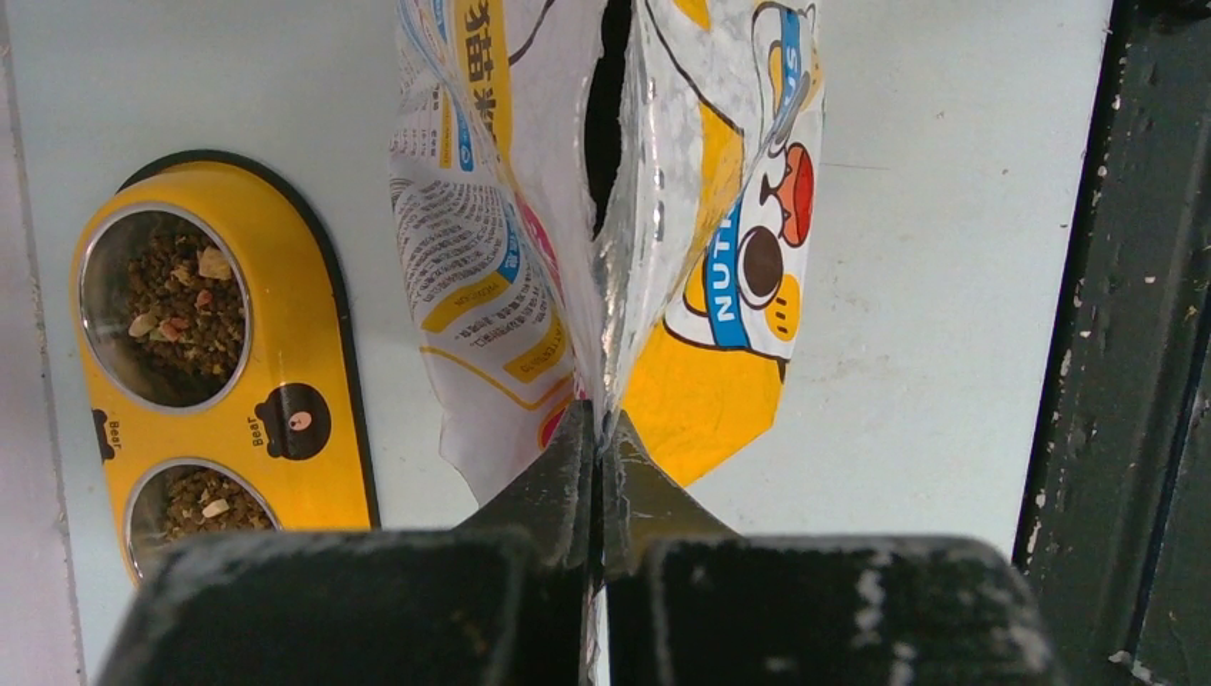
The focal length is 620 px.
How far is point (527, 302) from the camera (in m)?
0.18
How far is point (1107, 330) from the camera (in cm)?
32.2
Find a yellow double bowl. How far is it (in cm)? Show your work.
Location: (170, 429)
Edge pixels: (178, 156), (244, 486)
Span in pixels = sqrt((244 - 178)^2 + (486 - 156)^2) = 337 px
Actual span ≈ 23.7 cm
Distance = focal length * actual span / span in pixels = 620 * 23.7 / 337 = 43.6 cm
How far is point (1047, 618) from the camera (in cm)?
35.2
